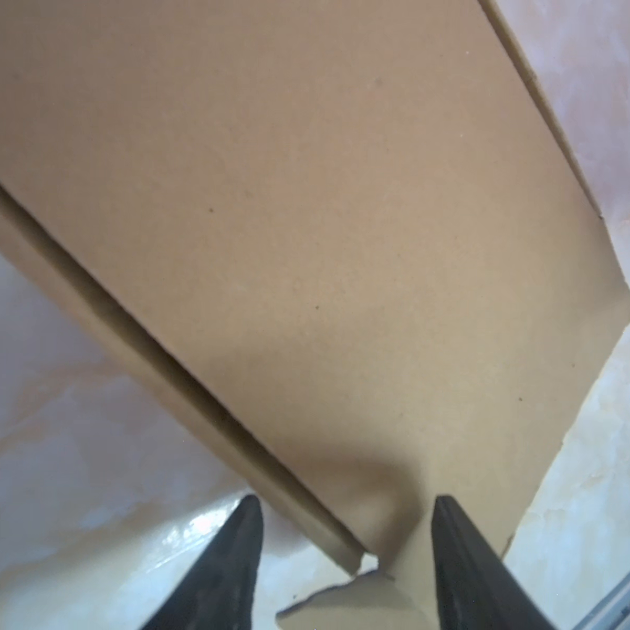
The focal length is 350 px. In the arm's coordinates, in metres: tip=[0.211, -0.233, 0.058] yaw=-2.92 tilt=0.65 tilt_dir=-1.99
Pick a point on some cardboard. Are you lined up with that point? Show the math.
Cardboard: pixel (283, 189)
Where the gripper would land, going straight down: (343, 519)
Offset right in the image ≈ -0.018 m
Offset up in the image ≈ 0.080 m
Image right, in the arm's axes = (cos(yaw), sin(yaw)) = (cos(-2.92), sin(-2.92)) = (-0.976, -0.220)
Image up, in the arm's axes = (-sin(yaw), cos(yaw)) = (0.220, -0.976)
Move = offset right * image right + offset up * image up = -0.018 * (-0.976, -0.220) + 0.080 * (0.220, -0.976) = (0.035, -0.074) m
Goal = tip + move = (0.211, -0.233) + (0.035, -0.074) = (0.246, -0.307) m
Distance to move = sqrt(0.035^2 + (-0.074)^2) = 0.082 m
Lined up (within 0.02 m)? 0.082 >= 0.02, so no
